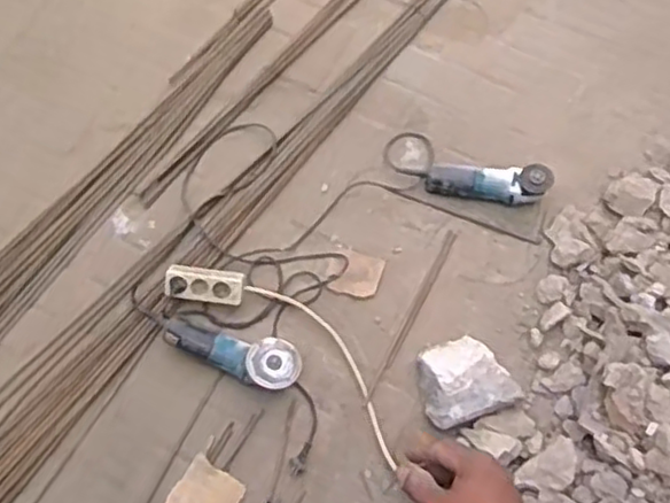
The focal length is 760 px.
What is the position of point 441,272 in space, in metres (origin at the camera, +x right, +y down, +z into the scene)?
(0.223, 0.045, 1.615)

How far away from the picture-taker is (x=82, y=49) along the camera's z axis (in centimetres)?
189.0

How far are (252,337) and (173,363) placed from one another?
0.17 metres

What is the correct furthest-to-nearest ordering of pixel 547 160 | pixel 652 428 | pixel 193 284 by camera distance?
1. pixel 547 160
2. pixel 193 284
3. pixel 652 428

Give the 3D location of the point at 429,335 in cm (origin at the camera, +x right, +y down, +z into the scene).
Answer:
(19.3, 17.2, 156.1)

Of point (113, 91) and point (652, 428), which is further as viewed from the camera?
point (113, 91)

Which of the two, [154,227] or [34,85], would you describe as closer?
[154,227]

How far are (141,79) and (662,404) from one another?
1.33m

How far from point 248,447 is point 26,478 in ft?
1.41

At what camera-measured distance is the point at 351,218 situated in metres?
1.67

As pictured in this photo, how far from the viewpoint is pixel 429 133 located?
1750 mm

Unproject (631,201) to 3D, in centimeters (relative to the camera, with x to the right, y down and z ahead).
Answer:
(62.4, -10.5, 162.7)

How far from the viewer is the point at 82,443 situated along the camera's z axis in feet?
4.83

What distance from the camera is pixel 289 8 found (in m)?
1.88

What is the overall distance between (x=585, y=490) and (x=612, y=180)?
0.67 meters

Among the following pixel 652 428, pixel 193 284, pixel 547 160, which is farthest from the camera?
pixel 547 160

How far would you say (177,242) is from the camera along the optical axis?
5.342 ft

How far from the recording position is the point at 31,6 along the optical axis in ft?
6.37

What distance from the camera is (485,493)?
559 millimetres

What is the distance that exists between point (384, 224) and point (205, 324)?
17.47 inches

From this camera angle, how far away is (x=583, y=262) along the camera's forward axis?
1.58 metres

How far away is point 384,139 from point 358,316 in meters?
0.43
